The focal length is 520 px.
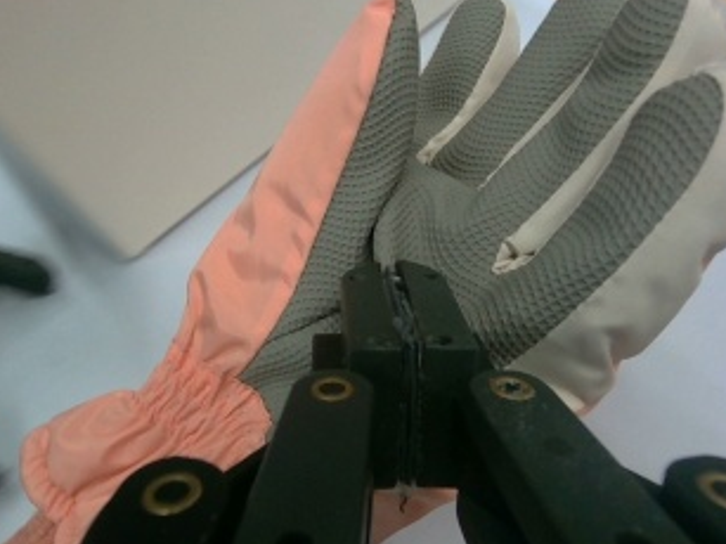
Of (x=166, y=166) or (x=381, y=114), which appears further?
(x=166, y=166)

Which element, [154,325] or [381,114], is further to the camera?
[154,325]

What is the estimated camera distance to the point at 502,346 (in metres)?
0.10

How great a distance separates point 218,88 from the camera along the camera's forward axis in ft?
0.86

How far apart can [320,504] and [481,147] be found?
0.11 meters

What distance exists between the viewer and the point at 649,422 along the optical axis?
185 millimetres

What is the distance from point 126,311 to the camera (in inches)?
9.40

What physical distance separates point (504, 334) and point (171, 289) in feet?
0.60

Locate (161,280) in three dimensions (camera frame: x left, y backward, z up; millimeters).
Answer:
(97, -244, -4)

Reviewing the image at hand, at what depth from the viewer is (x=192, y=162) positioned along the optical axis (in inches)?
9.97

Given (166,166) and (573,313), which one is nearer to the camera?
(573,313)

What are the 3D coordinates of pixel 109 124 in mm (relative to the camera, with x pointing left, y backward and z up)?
(121, -240, 70)

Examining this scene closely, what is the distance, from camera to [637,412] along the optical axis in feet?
0.61

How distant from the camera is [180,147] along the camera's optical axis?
0.25 meters

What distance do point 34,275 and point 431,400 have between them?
23.7 centimetres

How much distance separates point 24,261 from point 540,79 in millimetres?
239

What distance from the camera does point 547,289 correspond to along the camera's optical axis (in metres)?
0.10
